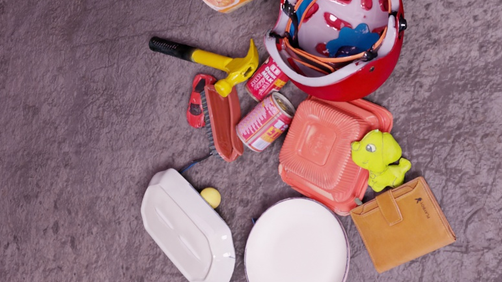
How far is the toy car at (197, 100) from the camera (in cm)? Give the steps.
Edge pixels: (206, 74), (193, 127)
Actual size ≈ 10.7 cm
Size in the image = sqrt((206 - 193)^2 + (127 - 74)^2) = 55 px
Focal length ≈ 600 px
Depth = focal length * actual size / size in the image = 600 * 10.7 / 55 = 116.7 cm
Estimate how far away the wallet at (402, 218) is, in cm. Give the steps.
Edge pixels: (363, 242), (440, 206)
Actual size ≈ 12.8 cm
Size in the image = sqrt((440 - 363)^2 + (242 - 206)^2) = 85 px
Depth = focal length * actual size / size in the image = 600 * 12.8 / 85 = 90.4 cm
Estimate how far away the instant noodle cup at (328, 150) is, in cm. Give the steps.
Edge pixels: (362, 98), (320, 202)
Actual size ≈ 18.0 cm
Size in the image = sqrt((362 - 320)^2 + (202 - 98)^2) = 112 px
Depth = focal length * actual size / size in the image = 600 * 18.0 / 112 = 96.4 cm
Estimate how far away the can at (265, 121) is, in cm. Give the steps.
Edge pixels: (243, 143), (289, 100)
Actual size ≈ 11.0 cm
Size in the image = sqrt((289 - 243)^2 + (143 - 100)^2) = 63 px
Depth = focal length * actual size / size in the image = 600 * 11.0 / 63 = 104.8 cm
